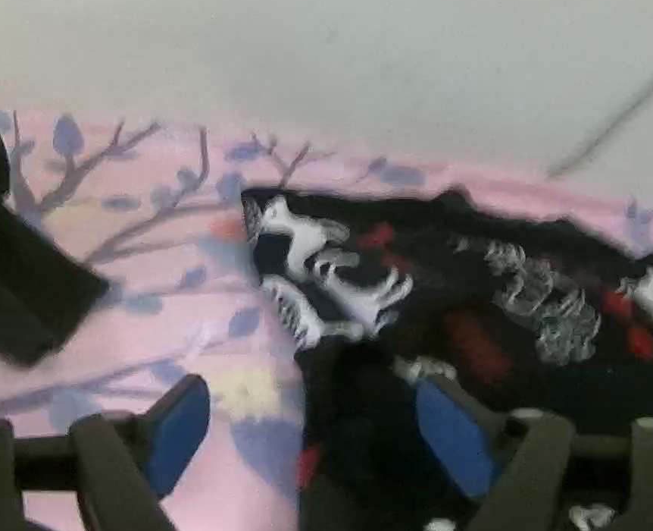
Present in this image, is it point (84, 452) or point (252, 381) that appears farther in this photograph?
point (252, 381)

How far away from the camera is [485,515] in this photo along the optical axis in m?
0.07

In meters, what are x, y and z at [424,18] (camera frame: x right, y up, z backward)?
(0.080, 0.200, -0.418)

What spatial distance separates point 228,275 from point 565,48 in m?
0.37

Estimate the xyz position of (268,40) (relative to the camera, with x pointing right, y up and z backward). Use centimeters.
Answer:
(-4.5, 17.7, -41.4)

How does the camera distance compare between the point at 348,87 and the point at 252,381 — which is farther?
the point at 348,87

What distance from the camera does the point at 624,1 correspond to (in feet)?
1.40

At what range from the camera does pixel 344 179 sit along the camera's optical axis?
0.45m

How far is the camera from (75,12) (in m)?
0.38

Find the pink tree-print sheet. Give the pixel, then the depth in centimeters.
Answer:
(172,219), 35.8 centimeters

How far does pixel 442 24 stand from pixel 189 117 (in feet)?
0.74

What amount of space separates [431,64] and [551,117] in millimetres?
146

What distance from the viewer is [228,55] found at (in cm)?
41.9

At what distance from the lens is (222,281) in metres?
0.32

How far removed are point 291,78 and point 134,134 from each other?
0.14 m

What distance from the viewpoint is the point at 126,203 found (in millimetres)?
359

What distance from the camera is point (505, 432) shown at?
0.10m

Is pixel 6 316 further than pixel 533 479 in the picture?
Yes

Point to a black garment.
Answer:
(498, 295)
